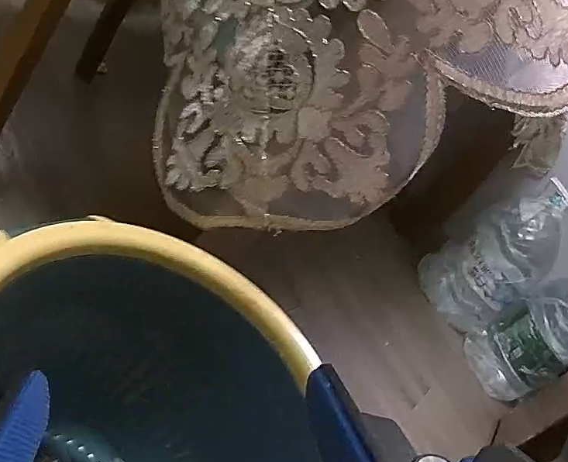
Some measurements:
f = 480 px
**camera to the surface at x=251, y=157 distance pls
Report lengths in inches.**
About 11.7 inches from the camera.

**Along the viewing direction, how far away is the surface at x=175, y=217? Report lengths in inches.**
It's roughly 13.7 inches from the lens.

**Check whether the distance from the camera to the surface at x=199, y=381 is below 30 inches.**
Yep

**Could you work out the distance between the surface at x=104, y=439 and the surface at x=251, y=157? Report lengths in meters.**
Roughly 0.306 meters.

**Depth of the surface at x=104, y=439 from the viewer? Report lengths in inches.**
Estimated at 15.9 inches.

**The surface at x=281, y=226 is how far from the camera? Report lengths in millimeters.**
Looks like 328 millimeters.

